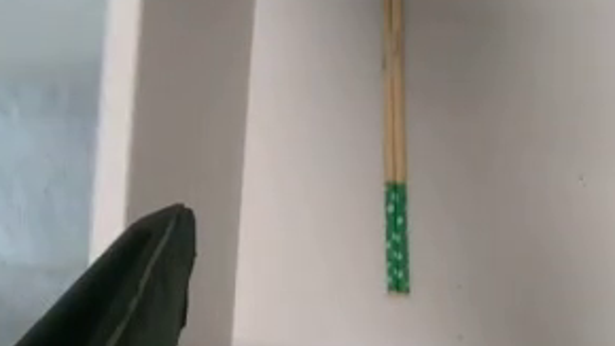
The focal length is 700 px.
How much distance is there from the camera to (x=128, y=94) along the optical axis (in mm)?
327

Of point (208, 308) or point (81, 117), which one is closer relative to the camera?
point (208, 308)

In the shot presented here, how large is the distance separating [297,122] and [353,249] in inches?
3.45

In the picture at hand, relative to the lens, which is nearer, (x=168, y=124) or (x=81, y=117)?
(x=168, y=124)

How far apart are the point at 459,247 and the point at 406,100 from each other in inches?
3.81

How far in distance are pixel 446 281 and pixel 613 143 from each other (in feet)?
0.427

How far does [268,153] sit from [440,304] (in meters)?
0.145

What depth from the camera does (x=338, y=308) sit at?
0.438m

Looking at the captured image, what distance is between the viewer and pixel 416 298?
0.423 metres

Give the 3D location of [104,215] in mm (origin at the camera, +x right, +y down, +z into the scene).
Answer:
(-88, 20, 321)

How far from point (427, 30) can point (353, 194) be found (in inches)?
4.35

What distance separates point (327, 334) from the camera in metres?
0.438

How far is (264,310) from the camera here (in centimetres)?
44.8

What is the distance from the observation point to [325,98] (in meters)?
0.445

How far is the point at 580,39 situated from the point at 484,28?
0.057 meters

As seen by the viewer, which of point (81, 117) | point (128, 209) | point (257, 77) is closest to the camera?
point (128, 209)

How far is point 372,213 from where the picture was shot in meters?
0.436

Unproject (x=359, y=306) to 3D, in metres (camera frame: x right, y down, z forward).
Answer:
(0.033, 0.085, 0.434)

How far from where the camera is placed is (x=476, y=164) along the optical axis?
41.8 cm

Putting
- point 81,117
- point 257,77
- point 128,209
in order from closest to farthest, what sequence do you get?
point 128,209, point 257,77, point 81,117

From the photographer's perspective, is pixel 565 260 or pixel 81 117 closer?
pixel 565 260

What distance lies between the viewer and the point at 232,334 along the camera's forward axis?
45.0 cm

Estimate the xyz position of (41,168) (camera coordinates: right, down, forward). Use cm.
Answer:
(-34.6, -0.2, 97.5)
